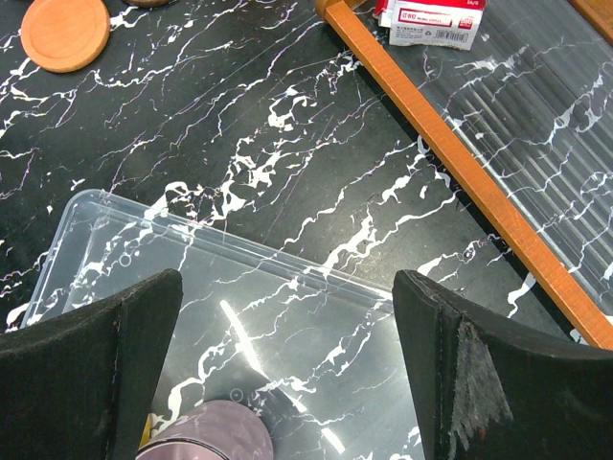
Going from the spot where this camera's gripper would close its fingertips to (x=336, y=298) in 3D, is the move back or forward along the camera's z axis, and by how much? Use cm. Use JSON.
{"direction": "forward", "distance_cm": 16.0}

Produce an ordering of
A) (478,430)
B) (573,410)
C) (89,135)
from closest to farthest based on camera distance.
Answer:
(573,410) → (478,430) → (89,135)

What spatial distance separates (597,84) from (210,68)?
0.34 meters

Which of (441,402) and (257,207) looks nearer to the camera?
(441,402)

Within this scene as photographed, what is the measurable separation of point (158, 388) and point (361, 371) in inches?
6.67

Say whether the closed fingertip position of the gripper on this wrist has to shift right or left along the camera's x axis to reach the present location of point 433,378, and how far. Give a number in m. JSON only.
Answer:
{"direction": "right", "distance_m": 0.044}

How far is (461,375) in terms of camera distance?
0.09 m

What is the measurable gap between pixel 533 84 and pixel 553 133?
4.6cm

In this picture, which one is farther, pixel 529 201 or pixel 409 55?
pixel 409 55

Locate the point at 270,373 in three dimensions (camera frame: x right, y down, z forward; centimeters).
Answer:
(-3.0, 11.4, 30.6)

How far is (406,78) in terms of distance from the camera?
0.30 metres

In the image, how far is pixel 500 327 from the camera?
8.6 centimetres

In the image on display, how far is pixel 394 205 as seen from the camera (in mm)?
315

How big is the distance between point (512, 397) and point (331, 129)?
288 millimetres

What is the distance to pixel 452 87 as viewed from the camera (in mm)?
323

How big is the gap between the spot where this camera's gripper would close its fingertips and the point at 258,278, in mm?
173

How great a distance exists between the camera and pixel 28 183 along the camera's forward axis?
1.154 ft

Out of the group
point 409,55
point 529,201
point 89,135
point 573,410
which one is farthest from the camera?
point 89,135

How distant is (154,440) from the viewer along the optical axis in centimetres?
22.7

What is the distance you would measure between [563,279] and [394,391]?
15.1cm

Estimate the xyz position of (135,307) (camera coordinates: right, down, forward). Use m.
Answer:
(-0.049, 0.021, 0.106)

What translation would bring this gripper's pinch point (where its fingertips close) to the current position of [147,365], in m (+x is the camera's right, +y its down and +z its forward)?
(-0.041, 0.024, -0.034)

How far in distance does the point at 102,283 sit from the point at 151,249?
0.173 ft

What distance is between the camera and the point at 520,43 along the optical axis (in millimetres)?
322

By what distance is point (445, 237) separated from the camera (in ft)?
1.01

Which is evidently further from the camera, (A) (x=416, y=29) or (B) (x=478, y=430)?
(A) (x=416, y=29)

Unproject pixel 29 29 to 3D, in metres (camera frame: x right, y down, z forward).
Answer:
(-0.274, -0.201, 0.367)
